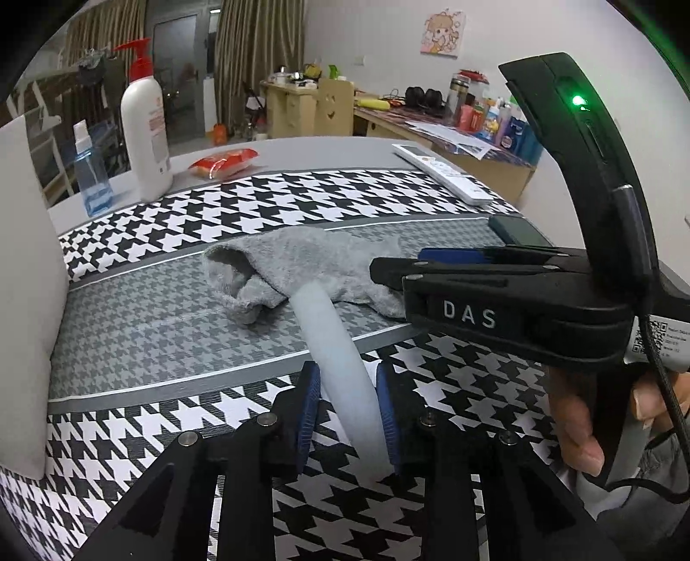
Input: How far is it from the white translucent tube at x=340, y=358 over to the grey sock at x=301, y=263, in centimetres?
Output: 6.6 centimetres
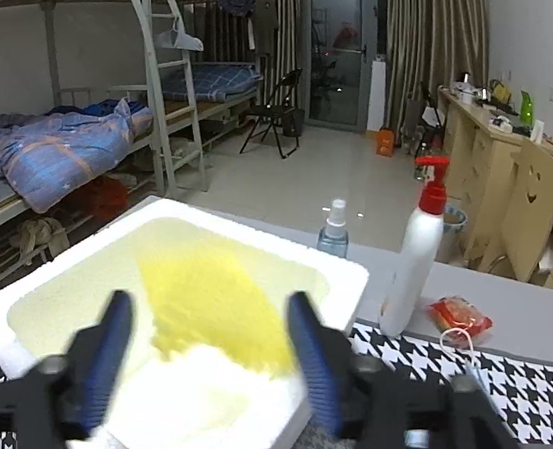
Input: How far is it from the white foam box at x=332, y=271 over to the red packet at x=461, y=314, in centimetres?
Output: 27.0 centimetres
